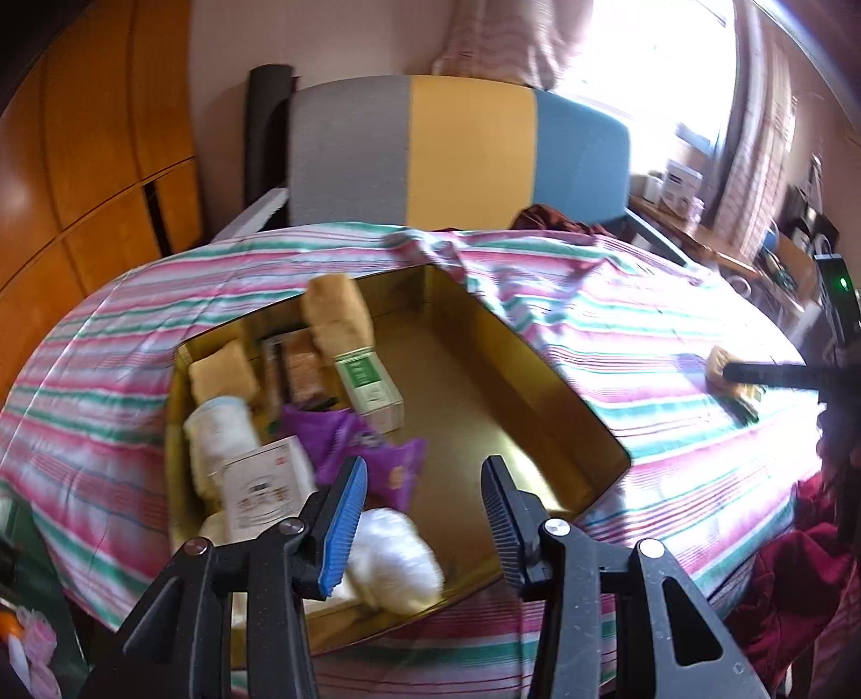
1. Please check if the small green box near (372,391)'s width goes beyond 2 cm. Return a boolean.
True
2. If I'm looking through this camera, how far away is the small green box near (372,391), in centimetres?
24.3 cm.
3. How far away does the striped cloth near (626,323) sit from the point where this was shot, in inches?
15.3 in.
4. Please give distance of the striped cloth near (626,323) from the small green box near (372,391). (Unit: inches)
14.1 in.
